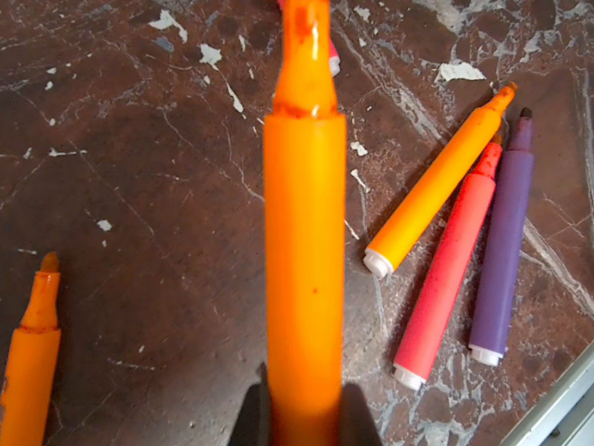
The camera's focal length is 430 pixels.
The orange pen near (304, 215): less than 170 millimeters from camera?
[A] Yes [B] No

A

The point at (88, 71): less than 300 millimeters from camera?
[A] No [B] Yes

B

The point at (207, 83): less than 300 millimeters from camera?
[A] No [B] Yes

B

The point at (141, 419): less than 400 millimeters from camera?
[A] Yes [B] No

A

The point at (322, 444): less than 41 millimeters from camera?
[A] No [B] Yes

A

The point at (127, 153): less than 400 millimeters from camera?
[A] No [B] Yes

B

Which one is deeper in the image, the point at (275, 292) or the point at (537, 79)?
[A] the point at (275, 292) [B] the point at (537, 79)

B

